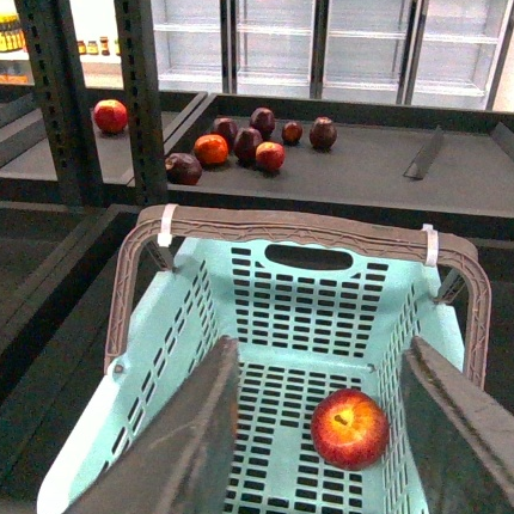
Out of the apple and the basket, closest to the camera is the apple.
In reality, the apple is 3.2 inches wide.
